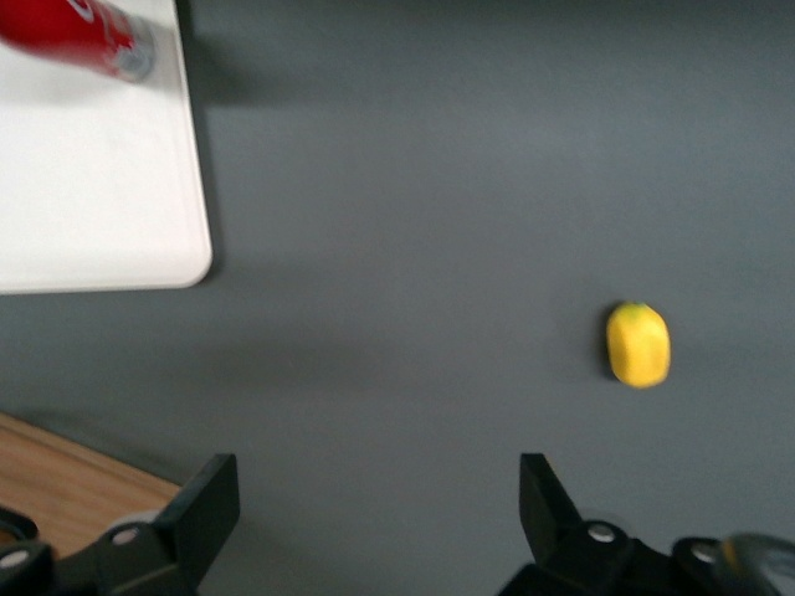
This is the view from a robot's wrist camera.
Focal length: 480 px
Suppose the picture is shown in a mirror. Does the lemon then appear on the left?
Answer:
yes
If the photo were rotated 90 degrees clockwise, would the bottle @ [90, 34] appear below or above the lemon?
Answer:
above
